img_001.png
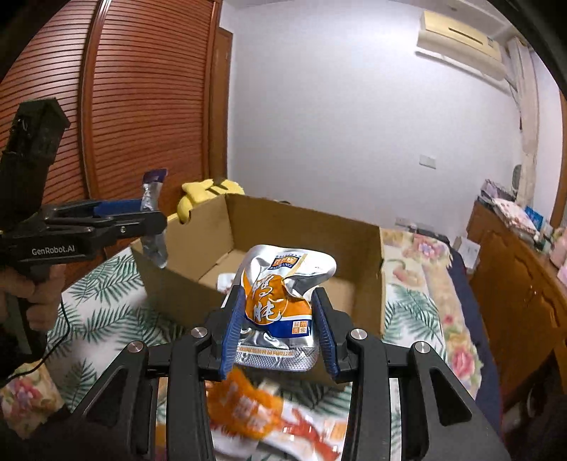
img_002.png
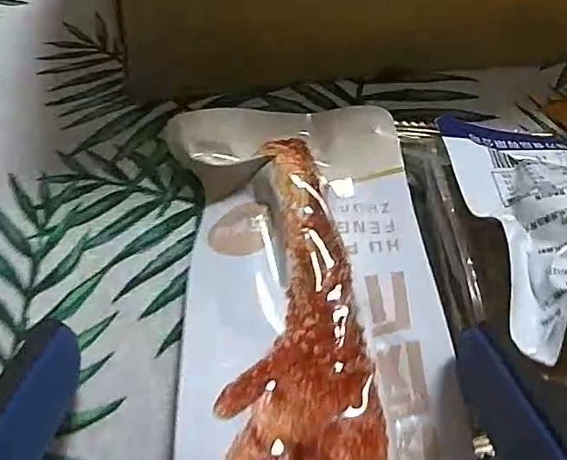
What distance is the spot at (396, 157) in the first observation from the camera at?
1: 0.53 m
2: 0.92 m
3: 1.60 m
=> 3
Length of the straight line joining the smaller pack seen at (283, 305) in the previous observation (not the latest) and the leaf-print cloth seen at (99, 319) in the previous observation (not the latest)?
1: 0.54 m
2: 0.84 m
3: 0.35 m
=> 3
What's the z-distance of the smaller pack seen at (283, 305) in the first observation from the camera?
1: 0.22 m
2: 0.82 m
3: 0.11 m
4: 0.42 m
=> 3
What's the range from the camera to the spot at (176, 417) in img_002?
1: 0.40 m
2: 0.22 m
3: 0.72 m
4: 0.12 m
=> 4
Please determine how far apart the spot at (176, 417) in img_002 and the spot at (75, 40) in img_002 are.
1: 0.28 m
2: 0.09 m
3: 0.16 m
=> 3
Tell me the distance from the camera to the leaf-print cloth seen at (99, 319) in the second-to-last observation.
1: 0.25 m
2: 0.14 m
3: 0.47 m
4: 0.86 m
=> 1
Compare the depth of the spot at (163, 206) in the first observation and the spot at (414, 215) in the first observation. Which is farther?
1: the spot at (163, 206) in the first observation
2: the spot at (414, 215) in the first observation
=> 2
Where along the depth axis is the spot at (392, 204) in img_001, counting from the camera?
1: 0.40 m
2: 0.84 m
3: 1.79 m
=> 3
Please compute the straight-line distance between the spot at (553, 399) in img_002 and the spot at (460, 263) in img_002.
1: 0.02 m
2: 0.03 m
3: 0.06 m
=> 3
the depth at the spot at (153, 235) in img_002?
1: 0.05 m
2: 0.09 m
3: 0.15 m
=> 3
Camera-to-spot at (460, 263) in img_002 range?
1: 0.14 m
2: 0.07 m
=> 1
